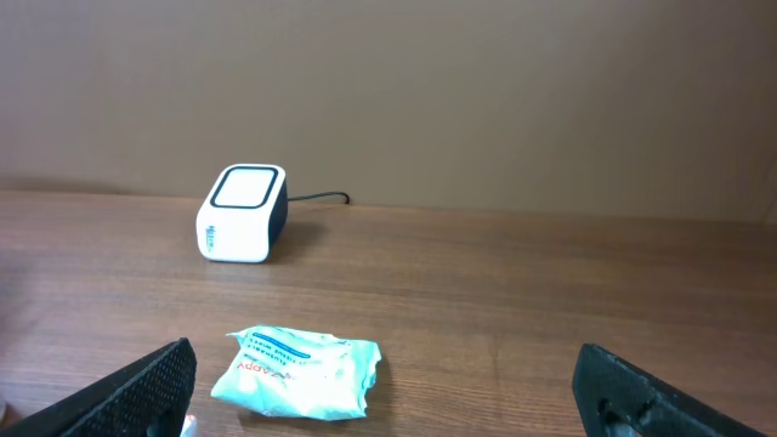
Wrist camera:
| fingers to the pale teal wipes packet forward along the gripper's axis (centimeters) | 14.1 |
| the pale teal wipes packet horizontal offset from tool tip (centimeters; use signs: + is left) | 6.3 |
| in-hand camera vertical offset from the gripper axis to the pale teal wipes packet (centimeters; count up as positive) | -15.3 |
